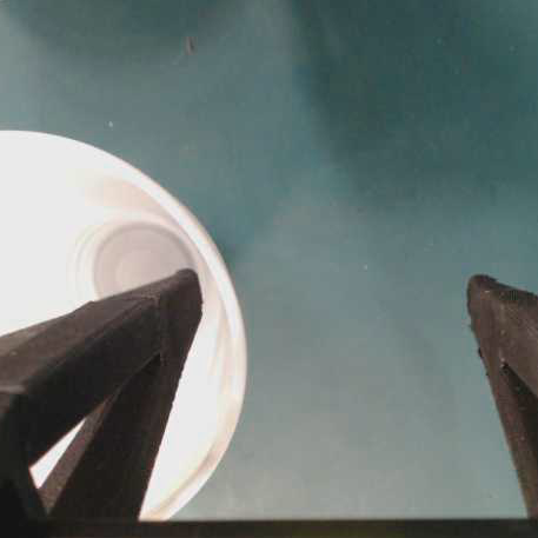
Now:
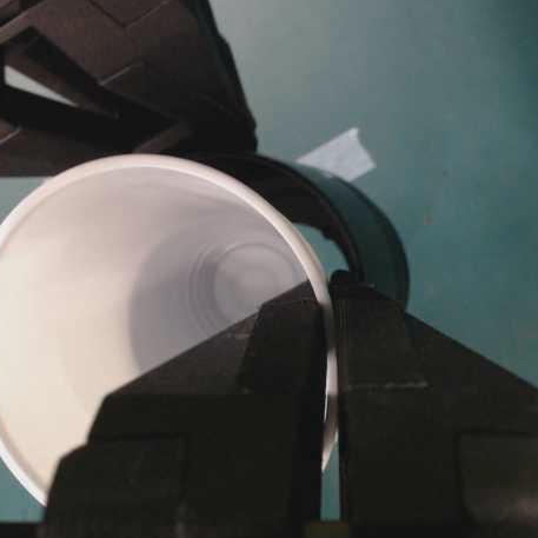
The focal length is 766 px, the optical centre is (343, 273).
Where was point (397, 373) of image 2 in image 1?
on the gripper
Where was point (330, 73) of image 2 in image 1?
out of view
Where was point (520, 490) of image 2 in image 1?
on the gripper
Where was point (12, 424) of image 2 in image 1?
out of view
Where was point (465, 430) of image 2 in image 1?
on the gripper
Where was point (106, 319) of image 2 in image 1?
out of view
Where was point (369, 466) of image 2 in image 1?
on the gripper
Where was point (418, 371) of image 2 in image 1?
on the gripper
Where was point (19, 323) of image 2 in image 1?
out of view
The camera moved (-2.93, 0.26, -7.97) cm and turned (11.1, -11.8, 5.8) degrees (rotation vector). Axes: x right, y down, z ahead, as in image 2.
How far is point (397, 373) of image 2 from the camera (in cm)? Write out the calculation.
Match in image 1: it moves with the camera, so can't triangulate
Depth ≈ 9.6 cm
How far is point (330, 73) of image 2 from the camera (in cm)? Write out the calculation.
Match in image 1: out of view, so can't triangulate
Depth ≈ 30.1 cm
